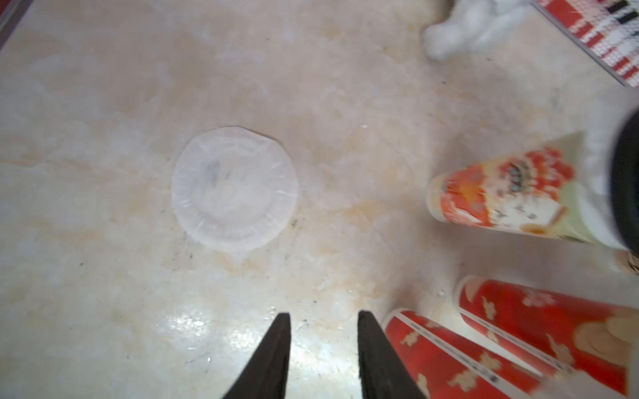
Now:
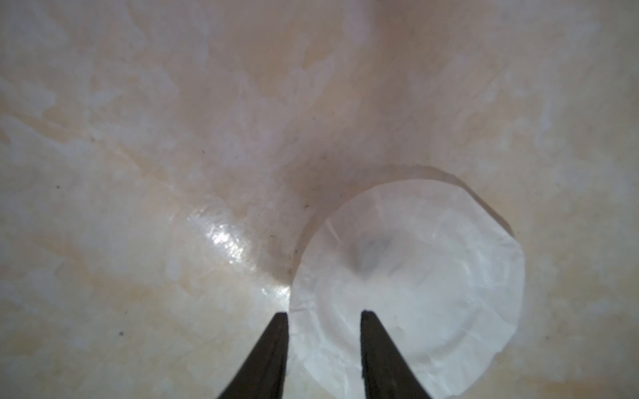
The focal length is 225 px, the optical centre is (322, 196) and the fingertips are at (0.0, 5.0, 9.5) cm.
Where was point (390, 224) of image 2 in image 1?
[213, 153]
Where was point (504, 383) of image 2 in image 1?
[318, 217]
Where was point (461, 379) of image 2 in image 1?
[285, 217]
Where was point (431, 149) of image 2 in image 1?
[218, 116]
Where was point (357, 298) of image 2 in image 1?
[213, 196]
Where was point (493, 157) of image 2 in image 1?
[250, 112]
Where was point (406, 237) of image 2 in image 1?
[225, 157]
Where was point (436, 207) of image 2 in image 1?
[230, 138]
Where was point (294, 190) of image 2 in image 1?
[158, 153]
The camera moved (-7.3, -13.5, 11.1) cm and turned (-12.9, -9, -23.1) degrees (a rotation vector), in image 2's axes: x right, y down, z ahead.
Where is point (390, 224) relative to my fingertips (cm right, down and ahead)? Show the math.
Same point in image 1: (213, 153)
Lens distortion: small
Corrected for the turn = (213, 153) rotated by (12.9, 9, 23.1) degrees = (282, 67)
Shift in y = 67 − 224 = -157 px
Pixels from centre = 67 − 196 = -129 px
Depth = (focal length × move down − pixels from centre × move ahead) ÷ shift = (225 × (-13.5) − (-129) × 11.1) ÷ (-157) = (-3037.5 − (-1431.9)) ÷ (-157) = -1605.6 ÷ (-157) = 10.2 cm
Right of the camera = (x − centre x) × depth ÷ focal length = (390 − 322) × 10.2 ÷ 225 = 3.1 cm
Down from the camera = (y − centre y) × depth ÷ focal length = (224 − 196) × 10.2 ÷ 225 = 1.3 cm
Offset = (right, down, depth) − fingertips = (3.1, 1.3, 10.2) − (0.0, 5.0, 9.5) = (3.1, -3.7, 0.7) cm
Between the fingers? no
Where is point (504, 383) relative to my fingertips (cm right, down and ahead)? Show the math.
Same point in image 1: (318, 217)
Lens distortion: small
Corrected for the turn = (318, 217) rotated by (12.9, 9, 23.1) degrees = (355, 171)
Shift in y = 171 − 383 = -212 px
Pixels from centre = 171 − 196 = -25 px
Depth = (focal length × move down − pixels from centre × move ahead) ÷ shift = (225 × (-13.5) − (-25) × 11.1) ÷ (-212) = (-3037.5 − (-277.5)) ÷ (-212) = -2760 ÷ (-212) = 13.0 cm
Right of the camera ≈ 10.5 cm
Down from the camera ≈ 10.2 cm
Offset = (right, down, depth) − fingertips = (10.5, 10.2, 13.0) − (0.0, 5.0, 9.5) = (10.5, 5.2, 3.5) cm
Between the fingers? no
